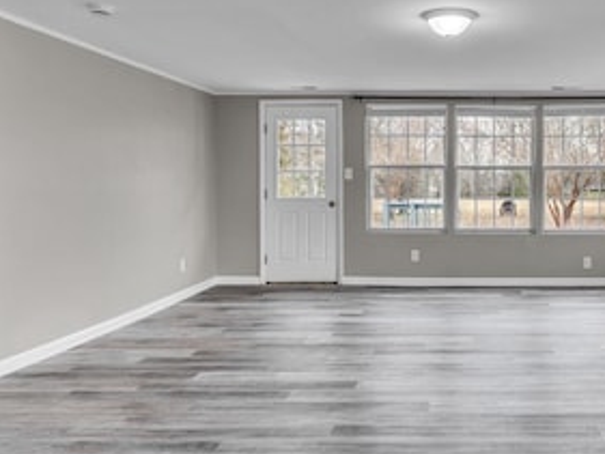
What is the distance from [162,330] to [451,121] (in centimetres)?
408

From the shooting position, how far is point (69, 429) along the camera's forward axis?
3913 mm

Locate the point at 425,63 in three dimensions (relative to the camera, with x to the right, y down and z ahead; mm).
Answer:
(1110, -1475, 6276)

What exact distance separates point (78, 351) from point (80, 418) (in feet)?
5.60

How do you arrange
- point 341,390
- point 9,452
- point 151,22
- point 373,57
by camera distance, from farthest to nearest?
point 373,57 → point 151,22 → point 341,390 → point 9,452

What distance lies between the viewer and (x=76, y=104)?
5920 millimetres

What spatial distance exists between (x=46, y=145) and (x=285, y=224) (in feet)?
12.1

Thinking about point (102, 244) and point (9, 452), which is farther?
point (102, 244)

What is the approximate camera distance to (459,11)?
4.30 m

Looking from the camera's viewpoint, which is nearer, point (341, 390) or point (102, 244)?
point (341, 390)

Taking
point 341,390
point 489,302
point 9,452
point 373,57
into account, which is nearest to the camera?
point 9,452

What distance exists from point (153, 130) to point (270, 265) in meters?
2.36

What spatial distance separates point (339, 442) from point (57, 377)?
89.3 inches

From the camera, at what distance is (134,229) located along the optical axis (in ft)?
22.7

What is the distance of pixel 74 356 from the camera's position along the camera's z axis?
558 centimetres

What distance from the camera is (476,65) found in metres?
6.29

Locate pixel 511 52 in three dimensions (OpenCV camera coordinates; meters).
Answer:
(1.73, -1.45, 5.65)

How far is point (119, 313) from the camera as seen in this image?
667 centimetres

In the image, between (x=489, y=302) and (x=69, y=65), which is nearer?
(x=69, y=65)

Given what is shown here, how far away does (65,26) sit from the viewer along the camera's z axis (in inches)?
211

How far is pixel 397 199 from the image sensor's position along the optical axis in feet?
28.1

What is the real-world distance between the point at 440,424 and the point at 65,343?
3256 mm

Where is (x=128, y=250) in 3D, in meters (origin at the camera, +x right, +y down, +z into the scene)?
(-1.48, 0.20, 6.79)
